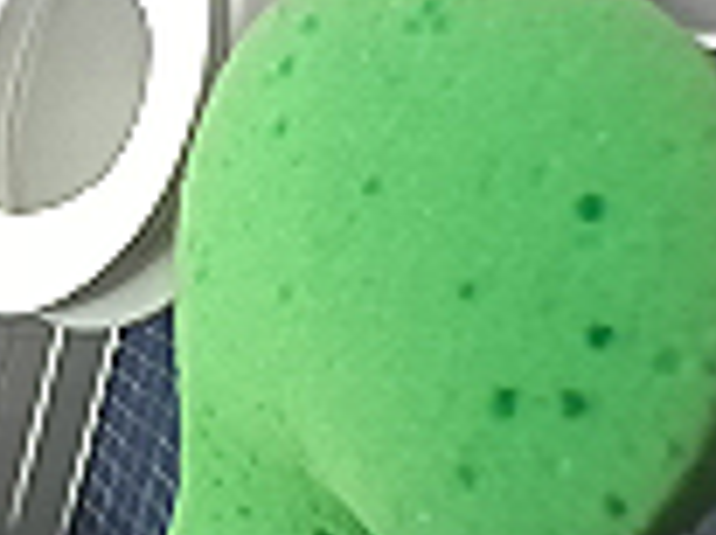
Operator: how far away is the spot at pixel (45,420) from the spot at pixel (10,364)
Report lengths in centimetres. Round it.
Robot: 14cm.
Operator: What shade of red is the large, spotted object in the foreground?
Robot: It is green, not red.
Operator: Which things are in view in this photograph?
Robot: Green sponge-like object, white rounded rim, dark blue gridded surface, grey surface with white lines
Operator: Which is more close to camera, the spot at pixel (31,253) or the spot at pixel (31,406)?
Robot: The spot at pixel (31,253).
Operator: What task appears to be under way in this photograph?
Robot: It may be a cleaning task with a sponge-like item, although no wiping is clearly visible.
